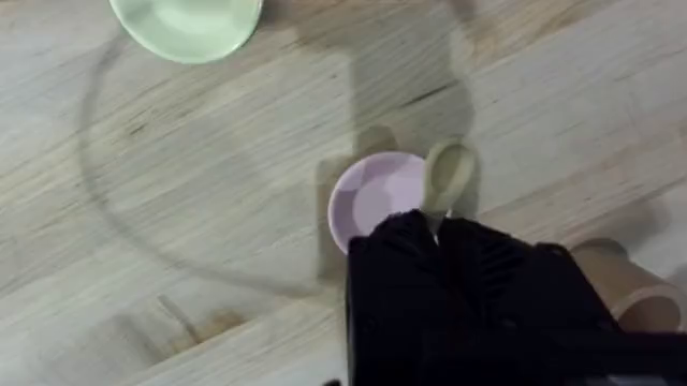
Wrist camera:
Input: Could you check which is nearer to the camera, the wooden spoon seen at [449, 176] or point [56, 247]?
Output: The wooden spoon seen at [449, 176].
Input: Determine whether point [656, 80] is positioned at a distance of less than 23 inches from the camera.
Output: Yes.
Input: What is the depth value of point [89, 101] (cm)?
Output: 22.5 centimetres.
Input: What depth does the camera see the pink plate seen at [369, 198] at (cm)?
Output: 25.2 centimetres.
